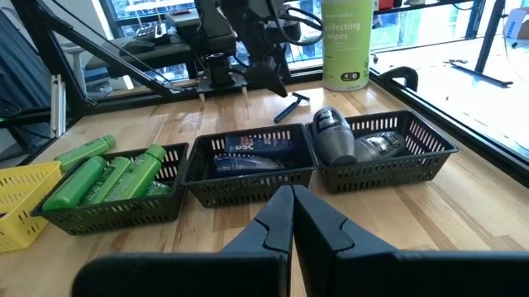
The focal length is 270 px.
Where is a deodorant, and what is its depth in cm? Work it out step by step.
Location: (333, 135)
Edges: (314, 141), (352, 133)
Size in pixels = √((352 − 314)² + (141 − 133)²) = 39 px
Actual size ≈ 4.4 cm
Depth = focal length × actual size / size in pixels = 270 × 4.4 / 39 = 30.5 cm
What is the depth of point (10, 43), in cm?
222.7
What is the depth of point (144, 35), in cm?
106.4
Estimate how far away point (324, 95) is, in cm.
59.6
